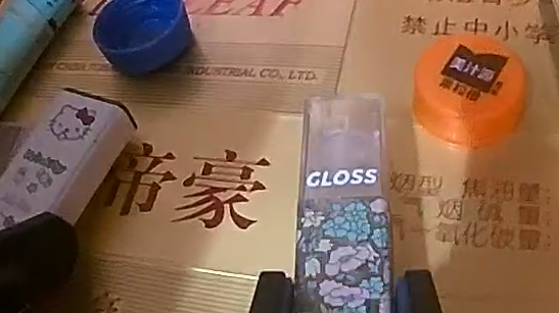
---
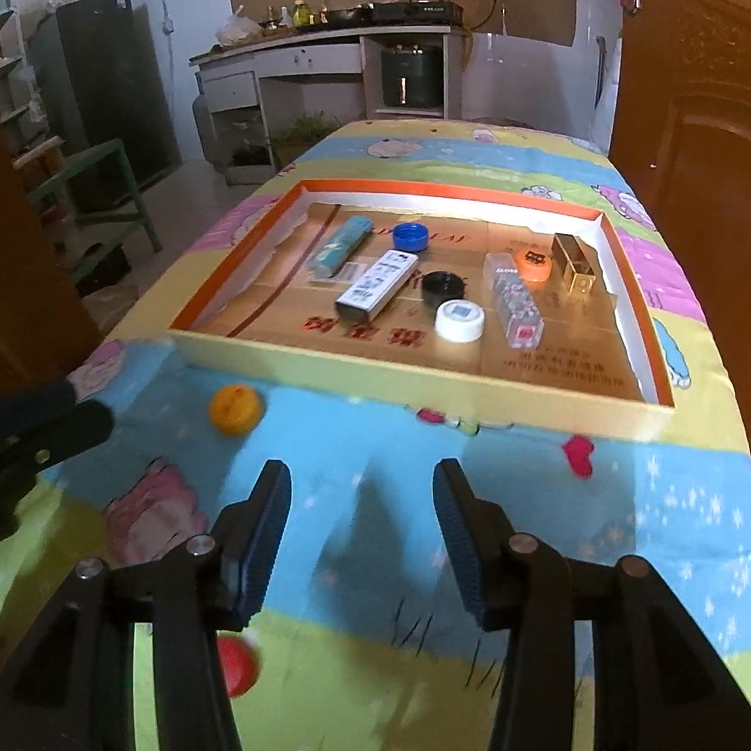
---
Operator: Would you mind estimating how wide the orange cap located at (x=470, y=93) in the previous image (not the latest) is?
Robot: 29 millimeters.
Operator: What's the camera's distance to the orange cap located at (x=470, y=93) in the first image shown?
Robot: 155 millimeters.
